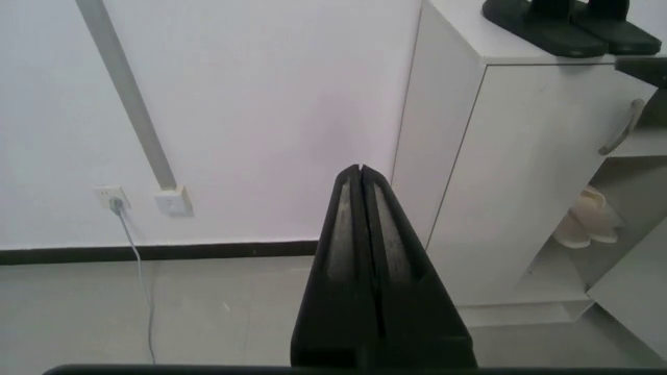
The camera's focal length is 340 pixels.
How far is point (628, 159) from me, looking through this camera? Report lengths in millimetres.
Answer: I'd estimate 753 millimetres.
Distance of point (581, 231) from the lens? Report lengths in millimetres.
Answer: The camera is 736 millimetres from point (581, 231).
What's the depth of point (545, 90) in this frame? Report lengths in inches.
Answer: It's roughly 16.8 inches from the lens.
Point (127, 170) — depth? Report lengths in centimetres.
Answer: It's roughly 83.2 centimetres from the lens.
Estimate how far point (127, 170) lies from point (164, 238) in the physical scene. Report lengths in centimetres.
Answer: roughly 25.9 centimetres
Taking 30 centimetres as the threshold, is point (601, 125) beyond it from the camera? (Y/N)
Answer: Y
